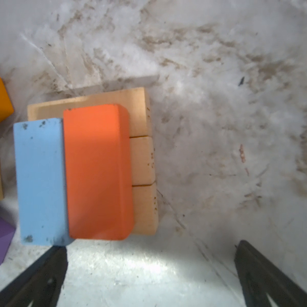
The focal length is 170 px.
tool tip to the tower located at <95, 170> = 5.1 cm.
